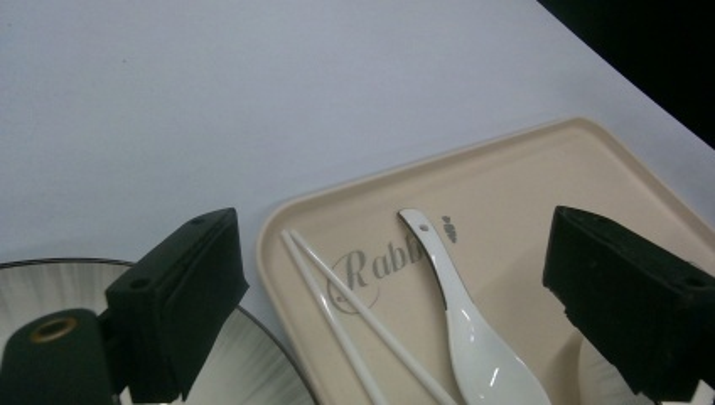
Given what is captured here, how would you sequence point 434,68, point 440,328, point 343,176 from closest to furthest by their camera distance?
point 440,328, point 343,176, point 434,68

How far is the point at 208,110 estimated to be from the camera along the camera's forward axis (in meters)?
0.23

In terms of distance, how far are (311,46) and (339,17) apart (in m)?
0.07

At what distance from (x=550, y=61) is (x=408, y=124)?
0.29 meters

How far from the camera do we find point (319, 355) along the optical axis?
0.17m

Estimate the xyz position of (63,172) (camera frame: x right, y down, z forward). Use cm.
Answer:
(-14.8, -1.5, 18.2)

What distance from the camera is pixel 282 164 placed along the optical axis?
0.752 ft

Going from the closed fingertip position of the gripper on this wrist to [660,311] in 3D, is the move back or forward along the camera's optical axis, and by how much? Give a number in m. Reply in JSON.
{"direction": "back", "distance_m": 0.050}

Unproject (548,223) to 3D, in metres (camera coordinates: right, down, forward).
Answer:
(0.145, 0.016, 0.278)

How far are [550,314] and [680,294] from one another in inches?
7.46

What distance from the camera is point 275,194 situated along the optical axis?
0.706 ft

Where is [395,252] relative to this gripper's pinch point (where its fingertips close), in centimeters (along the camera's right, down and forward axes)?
(1.2, 2.2, 10.2)

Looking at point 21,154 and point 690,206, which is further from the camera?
point 690,206

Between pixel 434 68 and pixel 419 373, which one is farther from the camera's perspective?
pixel 434 68

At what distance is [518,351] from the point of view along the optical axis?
0.676 ft

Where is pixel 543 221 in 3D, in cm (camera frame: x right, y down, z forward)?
(14.1, 1.5, 27.7)

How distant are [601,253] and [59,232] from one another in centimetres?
20.8

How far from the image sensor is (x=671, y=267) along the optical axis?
0.07m

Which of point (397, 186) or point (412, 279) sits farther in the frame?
point (397, 186)

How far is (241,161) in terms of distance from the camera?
0.725 ft

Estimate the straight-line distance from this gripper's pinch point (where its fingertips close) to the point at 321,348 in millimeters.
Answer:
87

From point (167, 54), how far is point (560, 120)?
1.139ft

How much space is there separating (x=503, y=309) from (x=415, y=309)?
60mm

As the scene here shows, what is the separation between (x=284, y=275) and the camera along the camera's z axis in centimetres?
18.4

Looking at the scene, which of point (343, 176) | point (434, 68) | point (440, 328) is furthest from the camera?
point (434, 68)

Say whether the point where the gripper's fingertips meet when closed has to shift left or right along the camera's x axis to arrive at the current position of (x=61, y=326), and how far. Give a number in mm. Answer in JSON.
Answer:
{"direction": "left", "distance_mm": 57}

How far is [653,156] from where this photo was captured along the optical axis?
0.41 m
